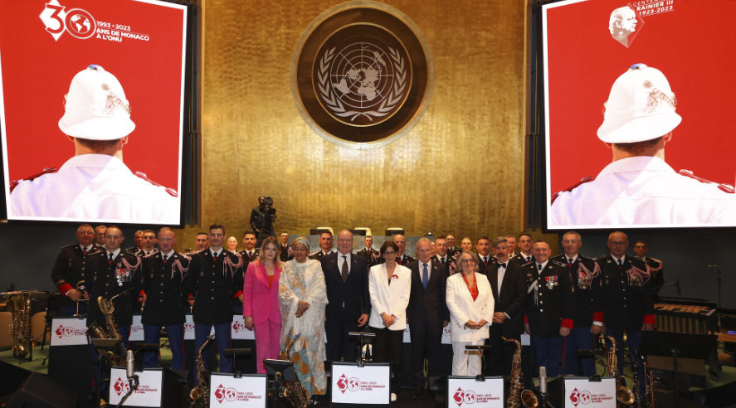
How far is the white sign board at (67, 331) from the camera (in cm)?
561.7
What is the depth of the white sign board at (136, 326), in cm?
612.9
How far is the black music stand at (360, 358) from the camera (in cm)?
447.7
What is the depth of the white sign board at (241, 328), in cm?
625.0
